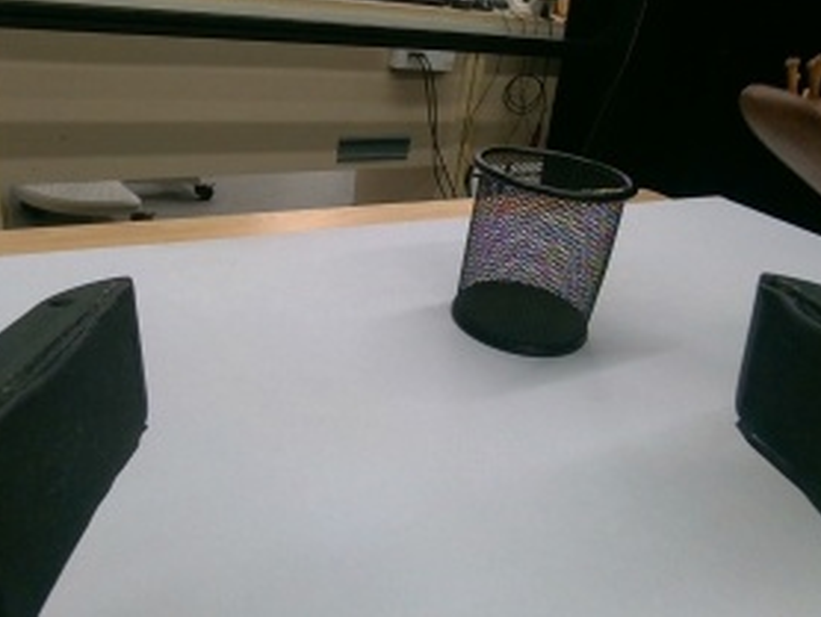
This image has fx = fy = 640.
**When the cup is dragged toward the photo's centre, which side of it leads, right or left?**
Left.

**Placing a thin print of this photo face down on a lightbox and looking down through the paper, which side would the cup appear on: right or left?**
Left.

